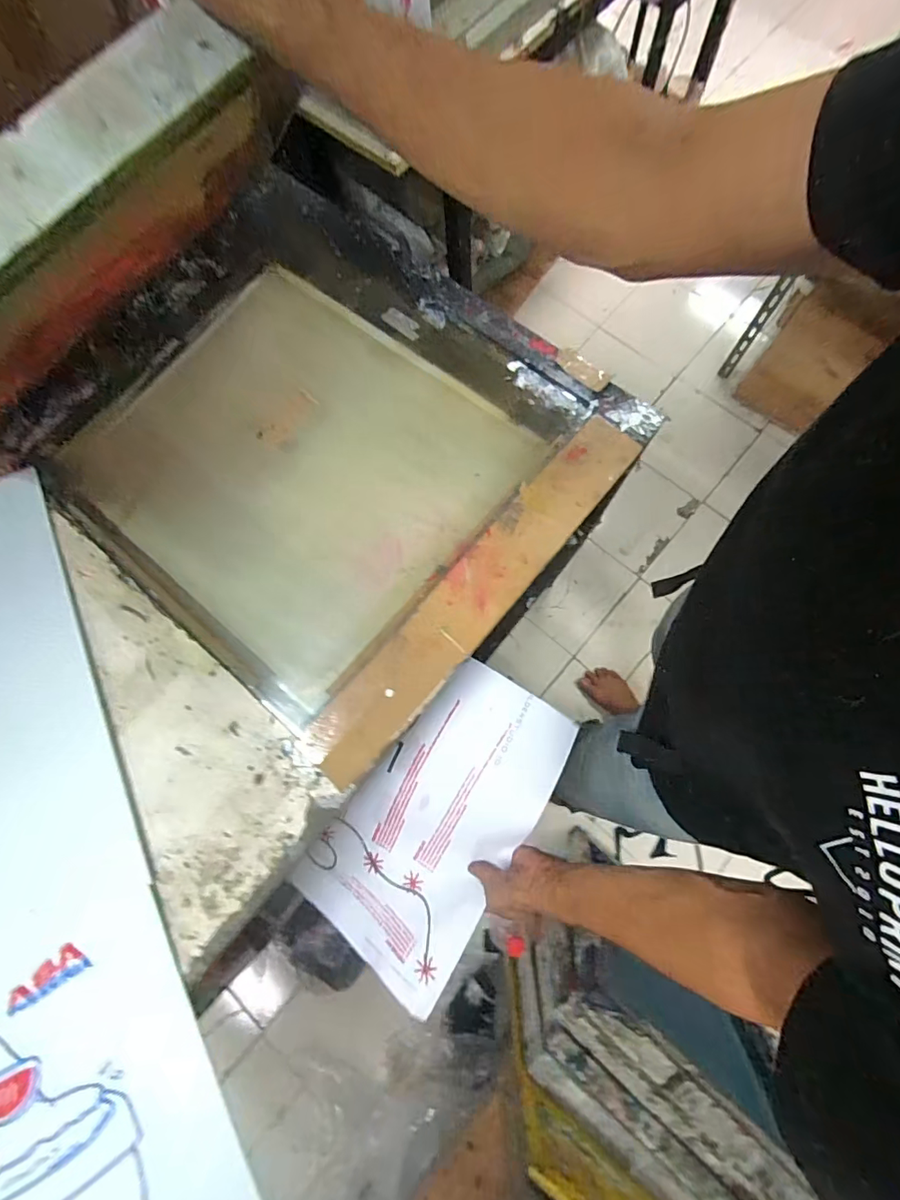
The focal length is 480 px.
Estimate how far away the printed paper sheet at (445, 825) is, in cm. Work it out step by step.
Endpoints: (520, 686), (353, 951)
Real size ≈ 40.4 cm
Size in pixels = √((520 - 353)² + (951 - 686)²) = 313 px
Distance = focal length · real size / size in pixels = 480 · 40.4 / 313 = 62.0 cm
